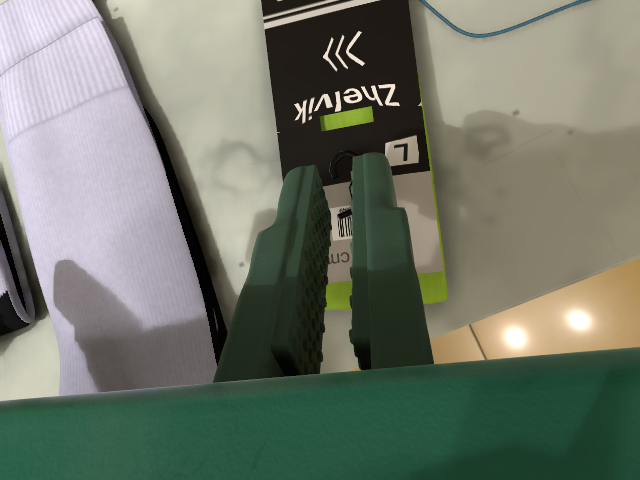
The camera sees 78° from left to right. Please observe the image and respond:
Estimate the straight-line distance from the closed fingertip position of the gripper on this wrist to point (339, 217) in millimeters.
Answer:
31

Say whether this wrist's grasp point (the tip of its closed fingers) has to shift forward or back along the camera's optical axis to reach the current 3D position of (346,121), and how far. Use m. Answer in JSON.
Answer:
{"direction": "forward", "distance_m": 0.030}

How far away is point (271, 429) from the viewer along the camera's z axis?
0.151 ft

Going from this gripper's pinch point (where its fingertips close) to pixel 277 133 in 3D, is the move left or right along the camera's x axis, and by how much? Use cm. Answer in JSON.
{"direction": "left", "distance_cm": 2.8}

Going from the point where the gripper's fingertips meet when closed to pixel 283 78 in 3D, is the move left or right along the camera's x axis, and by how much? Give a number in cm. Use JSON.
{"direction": "left", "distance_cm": 2.5}

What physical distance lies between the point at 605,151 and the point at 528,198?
3.4 cm

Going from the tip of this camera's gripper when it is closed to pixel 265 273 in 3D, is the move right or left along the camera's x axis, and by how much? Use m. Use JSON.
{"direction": "left", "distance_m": 0.021}

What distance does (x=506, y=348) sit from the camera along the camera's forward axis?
87.5 centimetres

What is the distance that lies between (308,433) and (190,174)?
0.178m

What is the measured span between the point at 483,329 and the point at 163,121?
2.812 feet

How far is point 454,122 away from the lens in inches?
6.82

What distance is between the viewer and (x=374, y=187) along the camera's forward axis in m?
0.105

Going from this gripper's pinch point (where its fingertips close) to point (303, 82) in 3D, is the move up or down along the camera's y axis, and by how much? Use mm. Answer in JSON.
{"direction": "up", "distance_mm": 42}

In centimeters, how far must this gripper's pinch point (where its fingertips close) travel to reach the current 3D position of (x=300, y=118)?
4.5

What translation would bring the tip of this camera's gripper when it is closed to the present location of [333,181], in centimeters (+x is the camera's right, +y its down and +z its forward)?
(-0.2, 0.2, 2.8)

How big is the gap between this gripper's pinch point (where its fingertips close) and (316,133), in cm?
3.7

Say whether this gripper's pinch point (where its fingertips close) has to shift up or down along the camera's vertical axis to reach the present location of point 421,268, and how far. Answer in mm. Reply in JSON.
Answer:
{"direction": "down", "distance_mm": 39}

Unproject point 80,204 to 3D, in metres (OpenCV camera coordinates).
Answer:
(-0.119, -0.018, 0.194)

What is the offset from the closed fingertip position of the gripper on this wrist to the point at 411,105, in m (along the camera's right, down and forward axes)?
(0.030, -0.029, 0.022)

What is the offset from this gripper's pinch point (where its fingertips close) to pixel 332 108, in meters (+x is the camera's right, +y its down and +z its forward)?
(-0.003, -0.030, 0.028)
